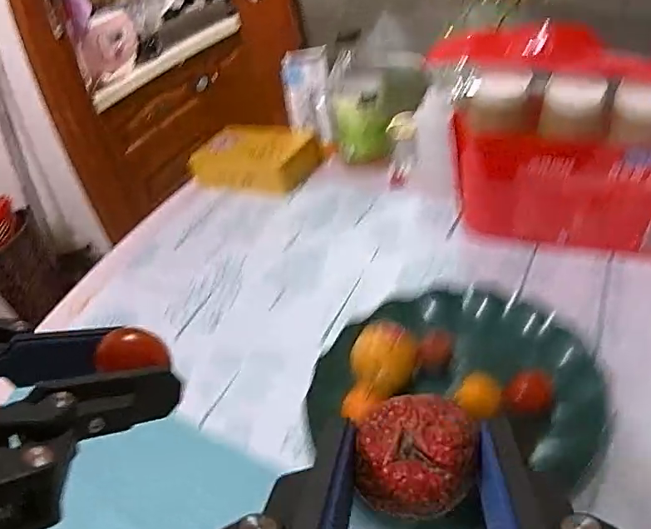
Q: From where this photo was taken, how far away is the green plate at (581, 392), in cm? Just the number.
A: 35.7
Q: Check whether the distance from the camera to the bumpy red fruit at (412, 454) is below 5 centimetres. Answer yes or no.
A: no
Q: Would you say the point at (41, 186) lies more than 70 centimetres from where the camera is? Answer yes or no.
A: yes
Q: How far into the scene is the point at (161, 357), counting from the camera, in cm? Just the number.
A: 16.3
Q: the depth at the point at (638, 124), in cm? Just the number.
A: 37.9
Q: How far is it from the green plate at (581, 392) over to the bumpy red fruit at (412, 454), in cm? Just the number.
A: 31.8
